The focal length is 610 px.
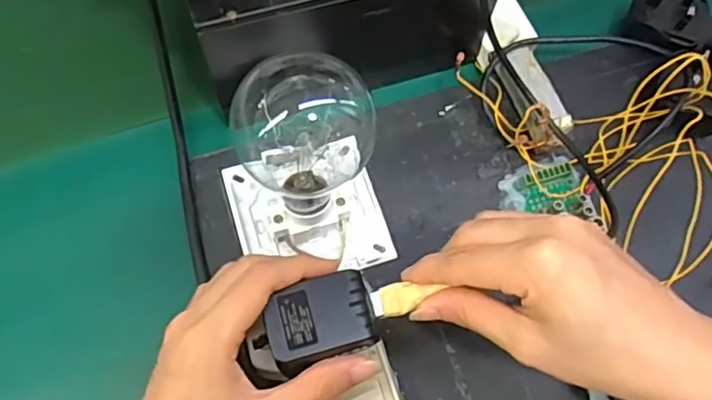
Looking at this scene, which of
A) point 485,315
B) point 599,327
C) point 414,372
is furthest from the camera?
point 414,372

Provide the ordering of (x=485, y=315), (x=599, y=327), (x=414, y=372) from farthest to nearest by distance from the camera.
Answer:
(x=414, y=372), (x=485, y=315), (x=599, y=327)

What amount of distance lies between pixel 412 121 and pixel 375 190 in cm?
5.8

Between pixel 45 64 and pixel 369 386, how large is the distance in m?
0.328

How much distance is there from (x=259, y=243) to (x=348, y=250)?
5.4 centimetres

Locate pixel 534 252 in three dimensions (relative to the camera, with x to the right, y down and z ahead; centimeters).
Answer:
(6.9, 2.0, 23.7)

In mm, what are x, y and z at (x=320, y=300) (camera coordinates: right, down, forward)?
(-16, 45, 278)

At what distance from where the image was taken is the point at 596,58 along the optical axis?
0.437 metres

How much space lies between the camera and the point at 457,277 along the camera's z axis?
0.265 m

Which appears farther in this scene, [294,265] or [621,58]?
[621,58]

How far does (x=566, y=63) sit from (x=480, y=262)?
239 mm

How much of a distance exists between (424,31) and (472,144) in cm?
8.4

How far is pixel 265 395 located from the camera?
0.265 metres

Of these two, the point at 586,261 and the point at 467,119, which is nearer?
the point at 586,261

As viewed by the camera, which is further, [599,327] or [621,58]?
[621,58]

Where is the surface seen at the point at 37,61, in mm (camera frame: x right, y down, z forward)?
(-232, -101, 447)

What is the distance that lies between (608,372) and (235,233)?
0.227 meters

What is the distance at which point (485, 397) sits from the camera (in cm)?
34.4

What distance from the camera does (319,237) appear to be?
14.80 inches

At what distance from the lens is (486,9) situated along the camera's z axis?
1.243 ft

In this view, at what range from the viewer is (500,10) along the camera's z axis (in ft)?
1.402

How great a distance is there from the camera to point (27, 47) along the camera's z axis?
45.3cm

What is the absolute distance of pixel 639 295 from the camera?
0.239 metres
